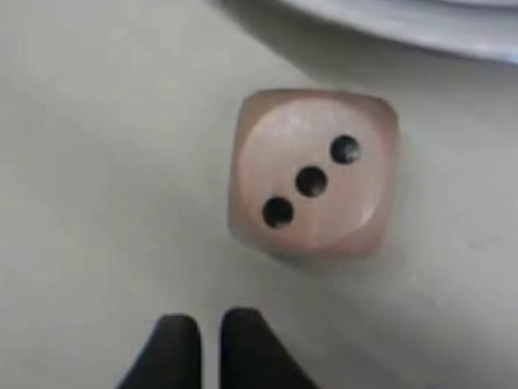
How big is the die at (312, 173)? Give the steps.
Actual size ≈ 3.0 cm
Endpoints: (304, 256), (321, 91)
Size in the image = √((321 - 304)² + (256 - 91)²) = 166 px
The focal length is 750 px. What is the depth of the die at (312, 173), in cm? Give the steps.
Depth = focal length · actual size / size in the image = 750 · 3.0 / 166 = 13.6 cm
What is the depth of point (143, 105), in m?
0.171
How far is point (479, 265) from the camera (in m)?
0.157
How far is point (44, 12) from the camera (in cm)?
17.6
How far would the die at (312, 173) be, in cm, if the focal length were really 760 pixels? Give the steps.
Depth = focal length · actual size / size in the image = 760 · 3.0 / 166 = 13.7 cm
